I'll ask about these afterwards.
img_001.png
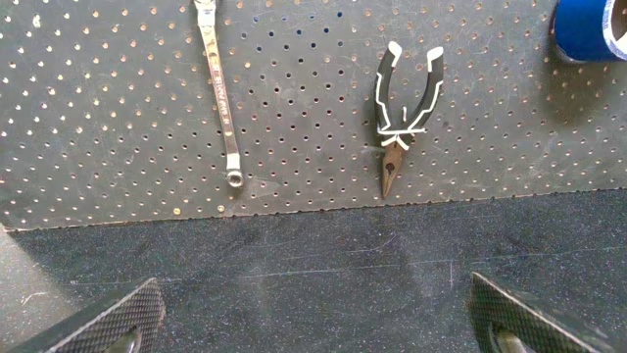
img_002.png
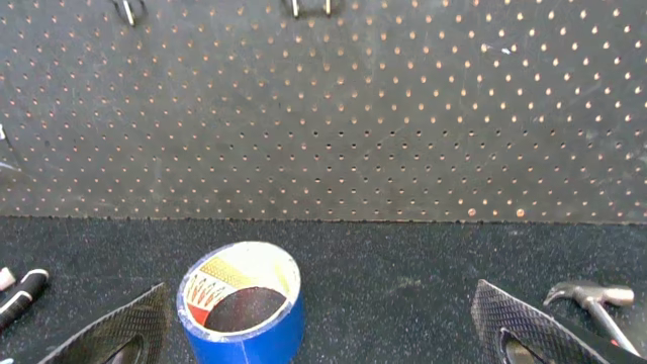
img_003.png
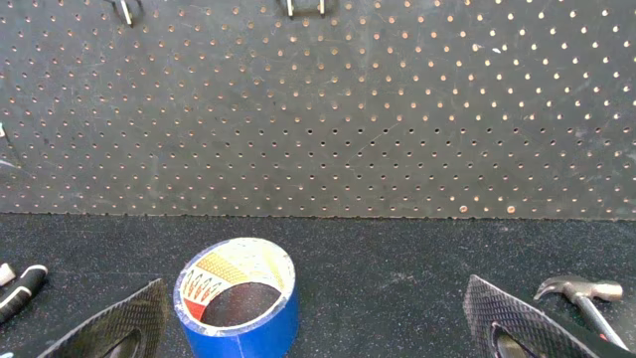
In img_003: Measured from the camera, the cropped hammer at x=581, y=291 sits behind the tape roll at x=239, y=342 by 60 millimetres.
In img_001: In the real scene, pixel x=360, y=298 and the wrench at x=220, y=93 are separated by 228 millimetres, point to point.
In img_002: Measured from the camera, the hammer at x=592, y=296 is 264 millimetres away.
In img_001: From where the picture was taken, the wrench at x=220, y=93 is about 308 millimetres away.
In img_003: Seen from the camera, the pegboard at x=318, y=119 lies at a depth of 330 millimetres.
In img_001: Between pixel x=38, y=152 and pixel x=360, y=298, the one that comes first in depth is pixel x=360, y=298.
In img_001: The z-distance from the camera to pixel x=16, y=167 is 343 millimetres.
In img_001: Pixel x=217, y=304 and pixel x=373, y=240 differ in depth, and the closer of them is pixel x=217, y=304.
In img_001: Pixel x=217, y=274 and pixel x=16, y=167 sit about 257 millimetres from each other.
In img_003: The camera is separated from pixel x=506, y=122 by 317 millimetres.
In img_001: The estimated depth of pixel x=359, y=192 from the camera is 372 millimetres.
